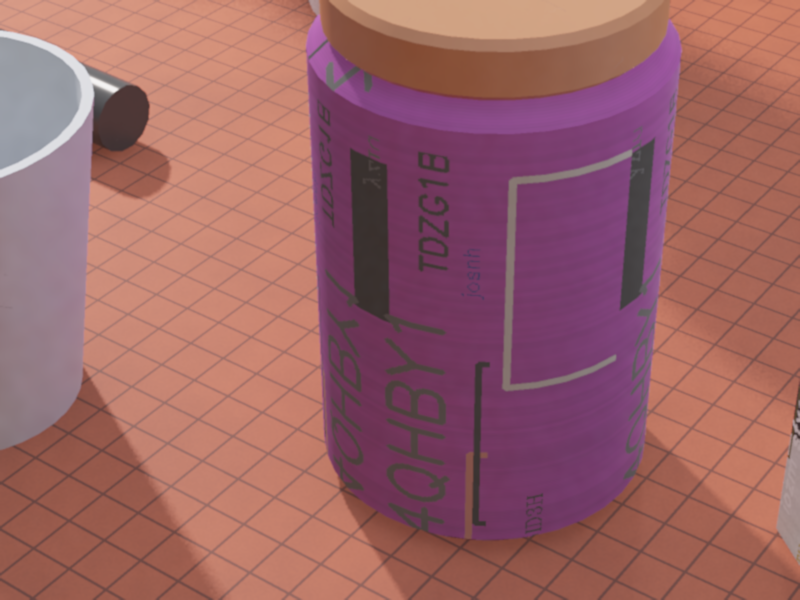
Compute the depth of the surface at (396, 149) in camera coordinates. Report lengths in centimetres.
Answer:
38.6 cm
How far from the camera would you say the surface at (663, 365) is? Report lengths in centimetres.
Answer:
51.4 cm
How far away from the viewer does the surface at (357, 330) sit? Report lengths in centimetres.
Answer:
42.5 cm
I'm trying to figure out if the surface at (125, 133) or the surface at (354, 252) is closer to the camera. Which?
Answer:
The surface at (354, 252)
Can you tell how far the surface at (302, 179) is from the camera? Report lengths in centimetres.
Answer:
60.2 cm
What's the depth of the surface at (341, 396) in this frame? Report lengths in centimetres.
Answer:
44.6 cm
